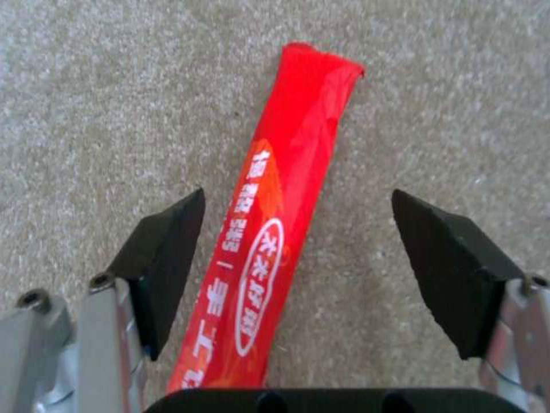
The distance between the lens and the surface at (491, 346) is 0.082 m.
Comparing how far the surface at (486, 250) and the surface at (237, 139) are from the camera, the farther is the surface at (237, 139).
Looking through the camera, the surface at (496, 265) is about 0.082 m away.
